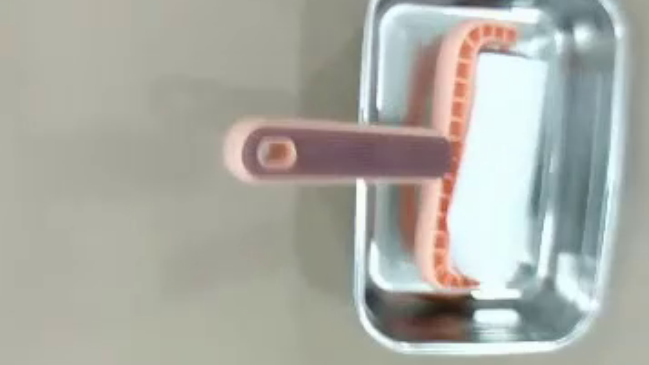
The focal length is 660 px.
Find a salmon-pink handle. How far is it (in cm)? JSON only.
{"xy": [268, 149], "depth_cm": 24.3}
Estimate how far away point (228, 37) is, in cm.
32.9
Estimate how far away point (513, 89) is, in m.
0.306
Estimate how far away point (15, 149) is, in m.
0.327
